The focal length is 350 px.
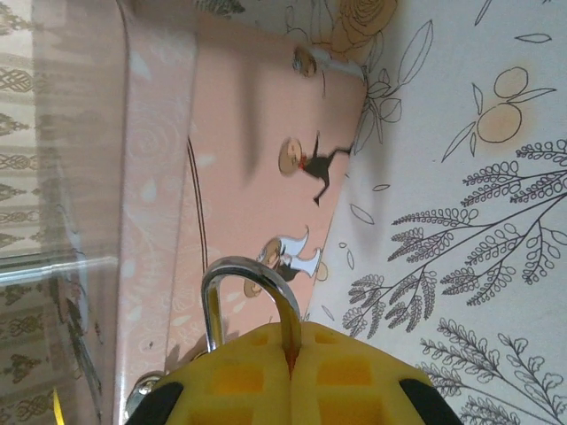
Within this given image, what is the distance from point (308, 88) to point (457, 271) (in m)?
0.07

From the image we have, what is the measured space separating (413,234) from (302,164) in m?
0.05

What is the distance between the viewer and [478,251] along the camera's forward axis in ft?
0.34

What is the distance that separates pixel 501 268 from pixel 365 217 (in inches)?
1.96

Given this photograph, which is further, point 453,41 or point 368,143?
point 368,143

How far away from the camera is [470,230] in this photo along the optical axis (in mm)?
105

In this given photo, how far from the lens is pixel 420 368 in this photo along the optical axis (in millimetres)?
122

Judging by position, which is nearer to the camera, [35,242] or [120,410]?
[120,410]

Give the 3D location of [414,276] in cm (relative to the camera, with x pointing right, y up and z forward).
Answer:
(4.5, -2.3, 12.1)

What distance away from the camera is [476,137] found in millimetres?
102

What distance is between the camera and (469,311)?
0.11 meters

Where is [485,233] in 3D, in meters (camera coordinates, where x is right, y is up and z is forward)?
(0.059, -0.006, 0.102)

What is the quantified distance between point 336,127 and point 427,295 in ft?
0.22

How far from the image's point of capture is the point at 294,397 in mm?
60

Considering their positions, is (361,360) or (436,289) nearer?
(361,360)

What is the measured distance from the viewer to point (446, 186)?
0.11 metres

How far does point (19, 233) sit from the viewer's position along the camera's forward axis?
0.60 m
